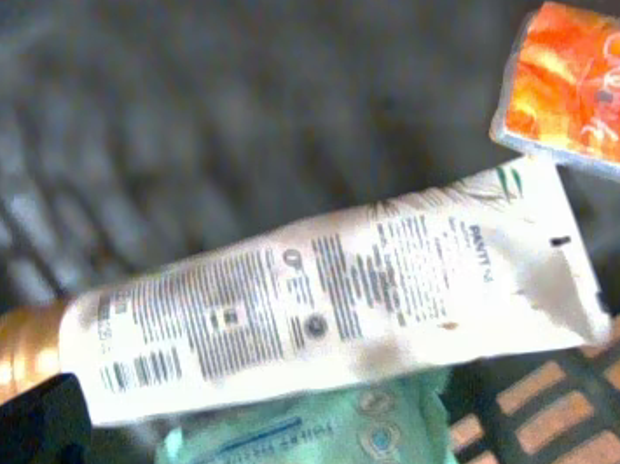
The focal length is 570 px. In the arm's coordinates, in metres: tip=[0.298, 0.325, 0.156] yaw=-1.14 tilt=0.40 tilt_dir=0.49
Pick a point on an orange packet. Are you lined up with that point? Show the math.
Orange packet: pixel (612, 86)
Spot straight below the gripper: (376, 286)
Error right in the picture: about 0.081 m
Error up in the picture: about 0.069 m
Picture right, in the arm's axes = (cos(yaw), sin(yaw)) = (cos(-1.14), sin(-1.14)) = (0.418, -0.909)
Picture up, in the arm's axes = (-sin(yaw), cos(yaw)) = (0.909, 0.418)
Move = error right * picture right + error up * picture up = 0.081 * (0.418, -0.909) + 0.069 * (0.909, 0.418) = (0.097, -0.045) m
New position = tip + move = (0.298, 0.325) + (0.097, -0.045) = (0.395, 0.280) m
Length of the move = sqrt(0.097^2 + (-0.045)^2) = 0.107 m
Lined up (within 0.02 m)? 0.107 >= 0.02, so no
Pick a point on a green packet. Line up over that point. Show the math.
Green packet: pixel (341, 450)
Spot straight below the gripper: (376, 286)
Error right in the picture: about -0.010 m
Error up in the picture: about -0.051 m
Picture right, in the arm's axes = (cos(yaw), sin(yaw)) = (cos(-1.14), sin(-1.14)) = (0.418, -0.909)
Picture up, in the arm's axes = (-sin(yaw), cos(yaw)) = (0.909, 0.418)
Move = error right * picture right + error up * picture up = -0.010 * (0.418, -0.909) + (-0.051) * (0.909, 0.418) = (-0.051, -0.012) m
New position = tip + move = (0.298, 0.325) + (-0.051, -0.012) = (0.247, 0.313) m
Length of the move = sqrt((-0.051)^2 + (-0.012)^2) = 0.052 m
Already lined up (within 0.02 m)? 0.052 >= 0.02, so no
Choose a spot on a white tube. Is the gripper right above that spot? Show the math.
White tube: pixel (437, 278)
Spot straight below the gripper: (376, 286)
Error right in the picture: about 0.021 m
Error up in the picture: about 0.002 m
Picture right, in the arm's axes = (cos(yaw), sin(yaw)) = (cos(-1.14), sin(-1.14)) = (0.418, -0.909)
Picture up, in the arm's axes = (-sin(yaw), cos(yaw)) = (0.909, 0.418)
Move = error right * picture right + error up * picture up = 0.021 * (0.418, -0.909) + 0.002 * (0.909, 0.418) = (0.011, -0.018) m
New position = tip + move = (0.298, 0.325) + (0.011, -0.018) = (0.309, 0.307) m
Length of the move = sqrt(0.011^2 + (-0.018)^2) = 0.021 m
Lined up (within 0.02 m)? 0.021 >= 0.02, so no
